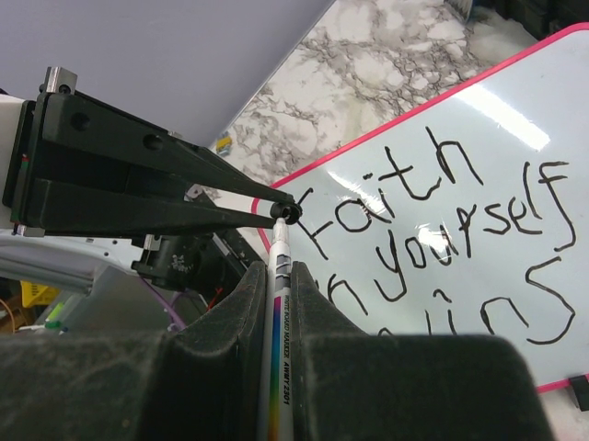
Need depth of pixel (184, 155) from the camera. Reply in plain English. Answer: I'd estimate 18.7 centimeters.
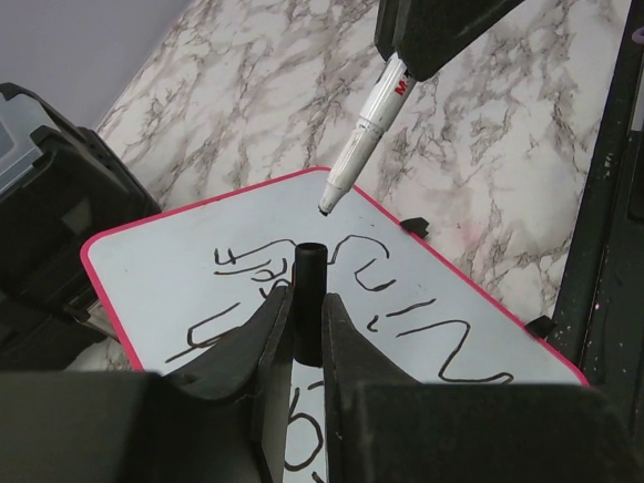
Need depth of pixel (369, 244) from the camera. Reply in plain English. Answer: I'd estimate 41.6 centimeters.
